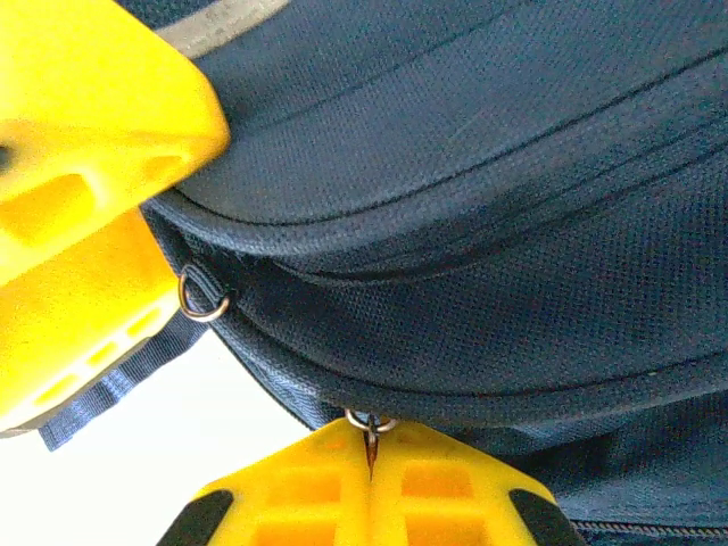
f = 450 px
Which is further into the scene, the spot at pixel (197, 385) or the spot at pixel (112, 246)?

the spot at pixel (197, 385)

quick q: the spot at pixel (562, 377) under 13 cm from the cam?

yep

In three-dimensional space, how far apart are the spot at pixel (333, 291) and the spot at pixel (197, 385)? Give it in cm.

roughly 17.0 cm

For this image, is the camera closer to the spot at pixel (105, 519) or not, when compared with the spot at pixel (333, 291)?

nope

How far are the spot at pixel (562, 377) and the spot at pixel (481, 379) from each other? Give it in cm.

roughly 1.4 cm

Tell me the distance from the viewpoint to the spot at pixel (481, 379). Give it in cm.

roughly 8.0 cm

Find the distance between the spot at pixel (601, 386) and the camera. Give it in cm.

roughly 7.6 cm

